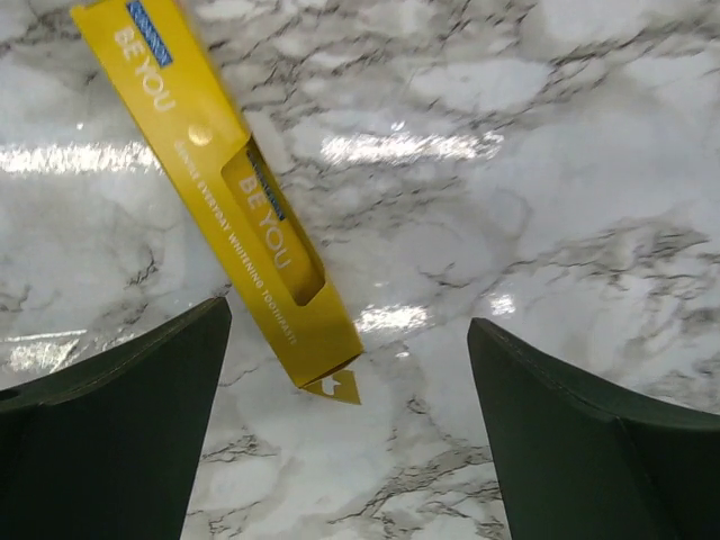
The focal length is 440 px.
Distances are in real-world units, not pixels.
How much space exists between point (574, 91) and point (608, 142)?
0.03 m

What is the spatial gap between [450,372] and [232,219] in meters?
0.14

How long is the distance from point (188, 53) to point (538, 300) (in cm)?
20.6

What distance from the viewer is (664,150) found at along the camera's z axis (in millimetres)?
248

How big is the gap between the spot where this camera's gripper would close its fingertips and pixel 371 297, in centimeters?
7.6

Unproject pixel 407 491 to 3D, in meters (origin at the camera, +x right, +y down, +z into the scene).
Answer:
(0.025, 0.122, 0.248)

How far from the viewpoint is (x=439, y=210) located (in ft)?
0.74

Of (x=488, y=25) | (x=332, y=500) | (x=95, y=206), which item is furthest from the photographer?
(x=332, y=500)

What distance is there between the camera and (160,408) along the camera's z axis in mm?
104

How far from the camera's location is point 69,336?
0.20 meters

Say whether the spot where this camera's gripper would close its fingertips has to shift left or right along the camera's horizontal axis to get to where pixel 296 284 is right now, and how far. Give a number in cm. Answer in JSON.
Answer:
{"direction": "left", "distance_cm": 2.2}

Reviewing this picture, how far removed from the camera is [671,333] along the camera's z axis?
0.27m

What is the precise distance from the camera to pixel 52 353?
0.20 metres

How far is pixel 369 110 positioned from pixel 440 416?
0.543 feet

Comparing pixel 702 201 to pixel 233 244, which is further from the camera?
pixel 702 201

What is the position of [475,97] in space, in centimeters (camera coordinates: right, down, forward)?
(5.6, -8.9, 21.9)

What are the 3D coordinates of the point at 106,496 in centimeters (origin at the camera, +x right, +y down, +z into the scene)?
(-4.8, 4.2, 8.2)

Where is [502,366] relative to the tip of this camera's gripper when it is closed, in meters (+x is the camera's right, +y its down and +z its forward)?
(0.043, 0.005, -0.033)

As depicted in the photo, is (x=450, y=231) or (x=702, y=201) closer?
(x=450, y=231)

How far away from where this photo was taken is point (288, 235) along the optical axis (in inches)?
7.61

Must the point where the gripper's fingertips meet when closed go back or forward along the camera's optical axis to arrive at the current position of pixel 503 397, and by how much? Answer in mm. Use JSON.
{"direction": "back", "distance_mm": 33}

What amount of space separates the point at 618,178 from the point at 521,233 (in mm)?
66

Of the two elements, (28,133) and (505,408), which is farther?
(28,133)

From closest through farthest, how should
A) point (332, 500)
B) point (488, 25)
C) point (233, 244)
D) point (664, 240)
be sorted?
point (233, 244), point (488, 25), point (332, 500), point (664, 240)

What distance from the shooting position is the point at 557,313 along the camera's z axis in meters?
0.25

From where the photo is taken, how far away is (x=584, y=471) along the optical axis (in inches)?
2.92

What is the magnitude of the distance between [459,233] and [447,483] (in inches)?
5.65
